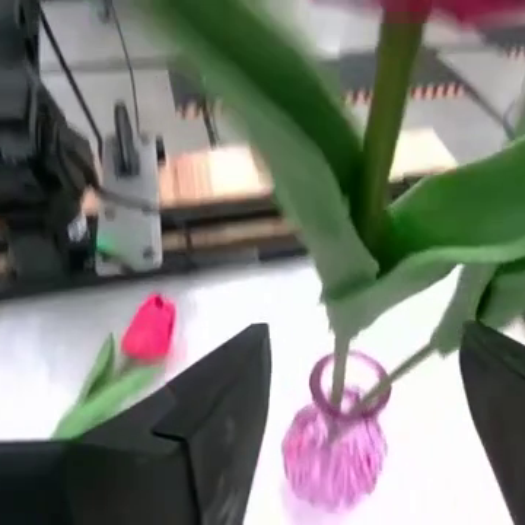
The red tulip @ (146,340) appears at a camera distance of 312 millimetres.
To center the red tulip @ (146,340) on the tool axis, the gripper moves 128 millimetres left and 101 millimetres down.
